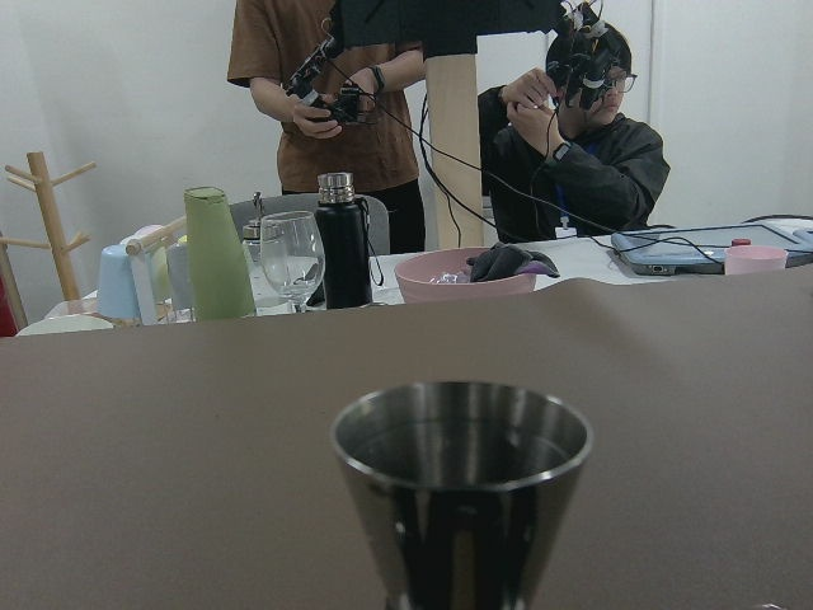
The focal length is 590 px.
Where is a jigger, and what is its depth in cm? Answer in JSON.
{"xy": [461, 469], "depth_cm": 19.6}
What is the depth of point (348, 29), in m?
1.099
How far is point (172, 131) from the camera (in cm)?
233.9
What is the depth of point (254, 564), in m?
0.280
